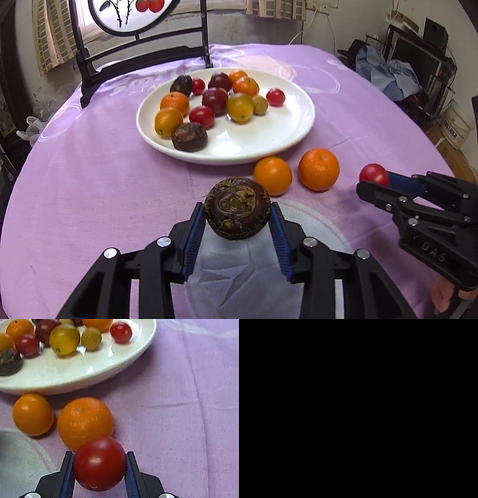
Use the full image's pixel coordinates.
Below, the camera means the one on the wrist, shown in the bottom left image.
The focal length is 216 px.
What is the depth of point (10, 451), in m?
0.188
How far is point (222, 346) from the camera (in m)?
0.248
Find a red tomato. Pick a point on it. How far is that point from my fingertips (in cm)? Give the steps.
Where the fingertips would meet: at (101, 462), depth ≈ 12.9 cm
Red tomato: at (99, 463), depth ≈ 10.6 cm
Ahead = object depth - fingertip depth = 10.6 - 12.9 = -2.3 cm
Right of the fingertips ≈ -0.1 cm
Down from the fingertips ≈ -0.6 cm
Total distance = sqrt(ahead^2 + right^2 + down^2) = sqrt((-2.3)^2 + (-0.1)^2 + (-0.6)^2) = 2.4 cm
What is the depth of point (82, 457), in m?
0.110
